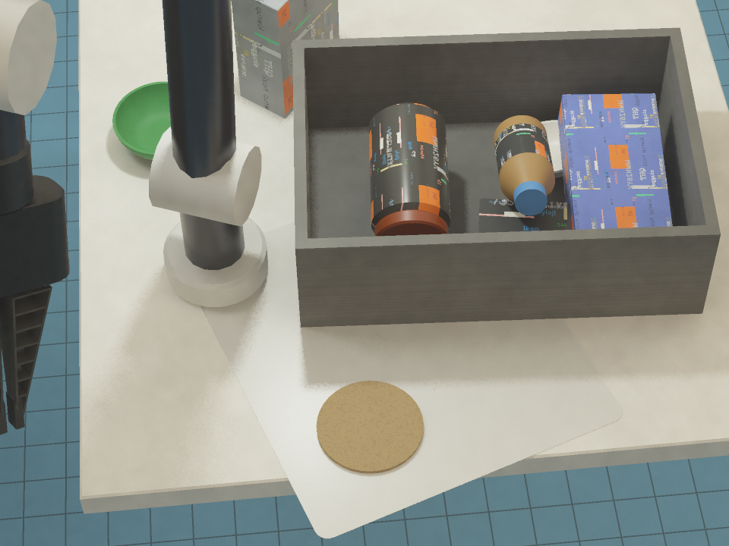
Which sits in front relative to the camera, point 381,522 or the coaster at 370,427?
The coaster at 370,427

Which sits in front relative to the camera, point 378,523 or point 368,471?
Point 368,471

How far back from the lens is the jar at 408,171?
Approximately 1.70 m

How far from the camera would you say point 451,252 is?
Approximately 1.63 m

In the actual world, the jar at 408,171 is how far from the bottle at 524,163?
Approximately 0.11 m

